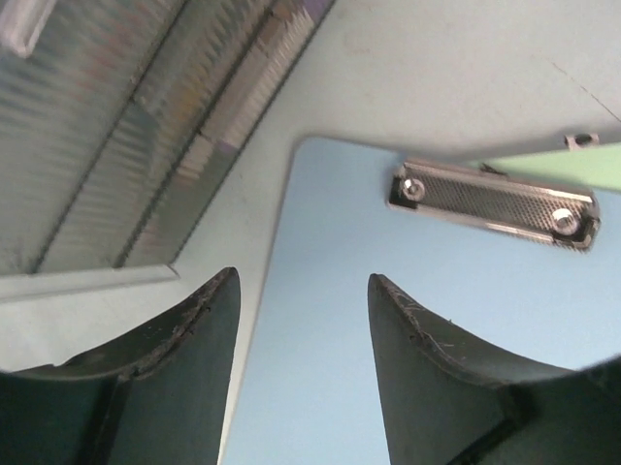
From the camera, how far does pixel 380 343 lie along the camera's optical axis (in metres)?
0.12

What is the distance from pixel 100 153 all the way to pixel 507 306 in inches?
7.89

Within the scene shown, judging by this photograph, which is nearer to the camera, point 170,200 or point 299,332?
point 170,200

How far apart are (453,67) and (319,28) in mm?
83

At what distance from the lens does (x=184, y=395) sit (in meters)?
0.09

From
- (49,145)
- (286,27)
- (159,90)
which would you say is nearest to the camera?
(49,145)

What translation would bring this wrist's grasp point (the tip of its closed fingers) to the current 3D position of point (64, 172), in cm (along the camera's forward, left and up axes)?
(0.3, 8.8, 4.0)

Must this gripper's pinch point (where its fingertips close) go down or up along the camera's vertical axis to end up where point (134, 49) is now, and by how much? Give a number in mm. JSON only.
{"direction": "up", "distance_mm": 83}

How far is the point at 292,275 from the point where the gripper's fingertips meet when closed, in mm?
100

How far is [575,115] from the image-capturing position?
0.21 metres

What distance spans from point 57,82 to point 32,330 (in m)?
0.25

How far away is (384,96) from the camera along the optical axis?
0.24 metres

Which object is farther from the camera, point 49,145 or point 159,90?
point 159,90

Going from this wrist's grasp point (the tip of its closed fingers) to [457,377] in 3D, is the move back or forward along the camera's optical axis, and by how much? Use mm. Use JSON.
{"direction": "back", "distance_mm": 87}

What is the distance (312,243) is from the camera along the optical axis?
0.803 ft

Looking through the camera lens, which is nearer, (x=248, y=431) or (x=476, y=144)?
(x=476, y=144)

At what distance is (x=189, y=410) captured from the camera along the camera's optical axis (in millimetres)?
89

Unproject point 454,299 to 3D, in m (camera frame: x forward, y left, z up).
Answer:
(0.219, -0.075, -0.035)

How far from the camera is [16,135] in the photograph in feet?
0.42

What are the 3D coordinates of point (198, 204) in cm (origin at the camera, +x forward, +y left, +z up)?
(25.1, 6.8, 1.7)

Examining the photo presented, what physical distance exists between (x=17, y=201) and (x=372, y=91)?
0.605 ft

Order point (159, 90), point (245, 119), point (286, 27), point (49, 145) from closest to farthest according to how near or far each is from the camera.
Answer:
point (49, 145)
point (159, 90)
point (286, 27)
point (245, 119)

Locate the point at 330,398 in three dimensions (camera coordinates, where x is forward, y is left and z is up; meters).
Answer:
(0.239, -0.011, -0.096)

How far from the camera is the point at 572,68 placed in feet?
0.71

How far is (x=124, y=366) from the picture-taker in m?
0.07

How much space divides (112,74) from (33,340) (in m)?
0.25

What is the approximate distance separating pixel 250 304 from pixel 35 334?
17.6 centimetres
